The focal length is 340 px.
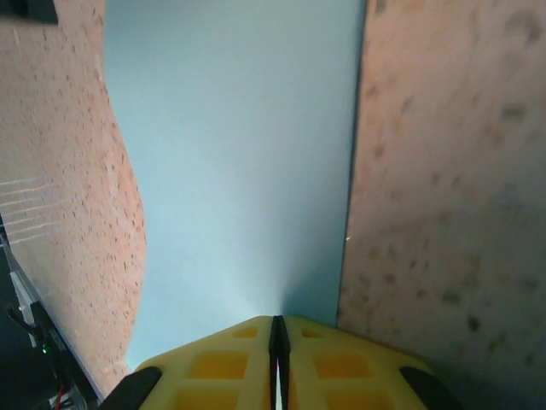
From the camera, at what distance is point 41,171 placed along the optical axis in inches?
9.83

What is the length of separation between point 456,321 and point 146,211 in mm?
118

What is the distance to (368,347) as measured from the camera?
0.230 ft

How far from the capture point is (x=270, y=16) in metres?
0.072

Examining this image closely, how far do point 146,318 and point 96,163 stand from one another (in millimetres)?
82

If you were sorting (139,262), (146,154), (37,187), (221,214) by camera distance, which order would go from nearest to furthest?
(221,214) < (146,154) < (139,262) < (37,187)

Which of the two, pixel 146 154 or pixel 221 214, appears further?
pixel 146 154

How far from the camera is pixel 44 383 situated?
367mm

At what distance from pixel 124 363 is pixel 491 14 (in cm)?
26.2

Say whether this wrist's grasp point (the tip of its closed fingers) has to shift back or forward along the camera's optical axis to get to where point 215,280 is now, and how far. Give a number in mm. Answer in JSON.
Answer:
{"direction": "forward", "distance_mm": 22}

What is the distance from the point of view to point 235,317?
0.112 metres

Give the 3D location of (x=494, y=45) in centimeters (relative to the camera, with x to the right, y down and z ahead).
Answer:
(3.1, -2.3, 4.6)

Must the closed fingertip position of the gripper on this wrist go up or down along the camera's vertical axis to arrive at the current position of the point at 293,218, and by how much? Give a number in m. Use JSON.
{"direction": "up", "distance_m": 0.032}

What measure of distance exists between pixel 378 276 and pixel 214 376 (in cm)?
4.0

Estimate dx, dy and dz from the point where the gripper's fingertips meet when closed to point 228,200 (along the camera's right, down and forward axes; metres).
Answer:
(-0.015, -0.037, 0.006)

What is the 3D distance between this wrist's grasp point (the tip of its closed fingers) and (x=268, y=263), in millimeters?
19

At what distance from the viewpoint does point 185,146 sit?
0.107 meters

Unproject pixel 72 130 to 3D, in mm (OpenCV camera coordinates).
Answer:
(-107, -42, 177)

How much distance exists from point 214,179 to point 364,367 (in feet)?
0.212

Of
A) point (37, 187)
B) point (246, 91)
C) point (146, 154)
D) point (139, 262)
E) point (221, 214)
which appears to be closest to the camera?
point (246, 91)

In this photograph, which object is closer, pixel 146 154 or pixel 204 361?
pixel 204 361

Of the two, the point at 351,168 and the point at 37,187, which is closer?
the point at 351,168

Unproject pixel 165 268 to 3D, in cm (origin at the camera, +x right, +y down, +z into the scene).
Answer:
(-4.6, 2.5, 14.1)

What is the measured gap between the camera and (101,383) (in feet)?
0.986

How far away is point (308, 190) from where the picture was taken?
77 millimetres

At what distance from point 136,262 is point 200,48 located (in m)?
0.110

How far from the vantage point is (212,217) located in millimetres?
107
